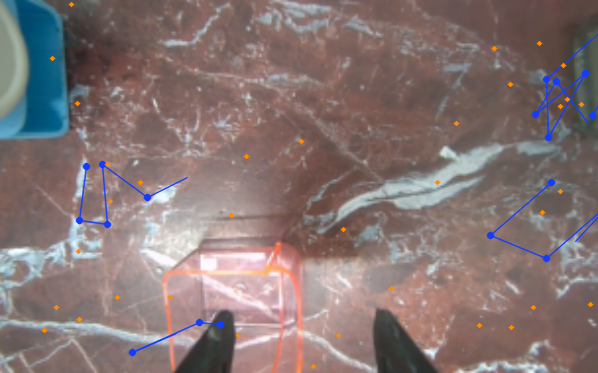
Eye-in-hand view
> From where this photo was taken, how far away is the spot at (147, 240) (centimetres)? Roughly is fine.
15
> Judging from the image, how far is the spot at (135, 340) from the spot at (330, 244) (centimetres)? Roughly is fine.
13
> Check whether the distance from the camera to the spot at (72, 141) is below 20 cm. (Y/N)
Y.
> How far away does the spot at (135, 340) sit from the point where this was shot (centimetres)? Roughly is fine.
16
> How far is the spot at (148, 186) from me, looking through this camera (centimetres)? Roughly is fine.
14
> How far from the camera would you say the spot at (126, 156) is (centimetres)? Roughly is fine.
14
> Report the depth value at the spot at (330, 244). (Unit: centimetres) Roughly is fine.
15
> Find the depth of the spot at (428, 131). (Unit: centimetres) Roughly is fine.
13
